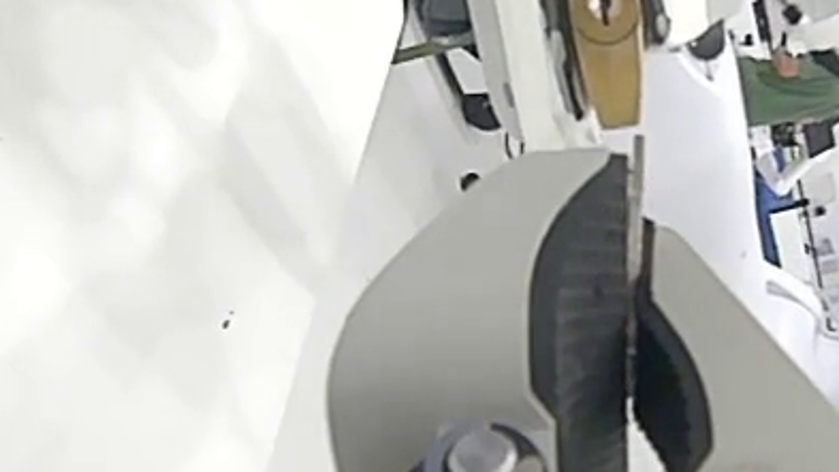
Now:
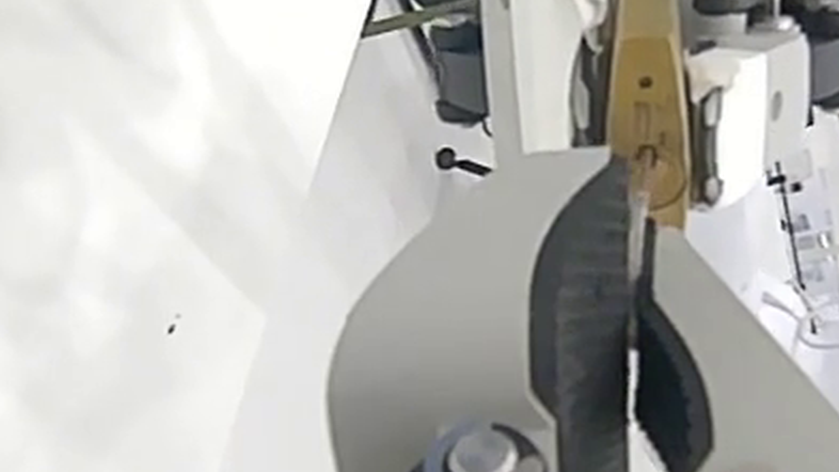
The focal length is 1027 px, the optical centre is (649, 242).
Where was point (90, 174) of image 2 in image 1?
[153, 178]
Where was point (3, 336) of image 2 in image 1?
[78, 323]
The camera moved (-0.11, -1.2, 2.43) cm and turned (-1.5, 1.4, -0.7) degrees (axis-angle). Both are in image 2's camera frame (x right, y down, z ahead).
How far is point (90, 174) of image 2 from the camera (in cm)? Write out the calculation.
Same point in image 1: (153, 178)
Lens distortion: too large to triangulate
Depth: about 35.4 cm
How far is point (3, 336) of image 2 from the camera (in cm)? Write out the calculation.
Same point in image 1: (78, 323)
Lens distortion: too large to triangulate
Depth: about 29.6 cm
